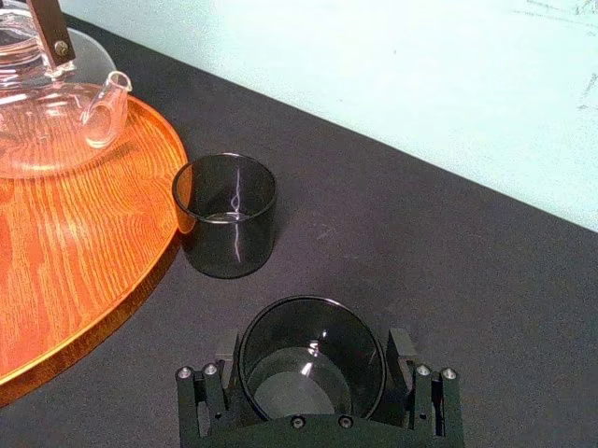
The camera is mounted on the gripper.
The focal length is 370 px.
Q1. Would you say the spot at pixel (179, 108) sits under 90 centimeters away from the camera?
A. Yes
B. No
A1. A

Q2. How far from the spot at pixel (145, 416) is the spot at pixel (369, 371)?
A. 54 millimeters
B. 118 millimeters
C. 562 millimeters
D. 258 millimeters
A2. B

